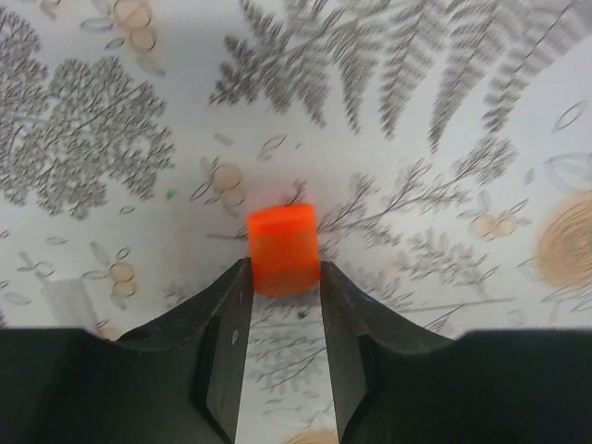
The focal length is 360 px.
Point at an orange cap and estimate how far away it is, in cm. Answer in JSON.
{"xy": [282, 231], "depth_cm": 13.4}
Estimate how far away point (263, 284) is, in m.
0.14
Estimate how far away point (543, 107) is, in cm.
13.0
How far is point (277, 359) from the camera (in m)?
0.17
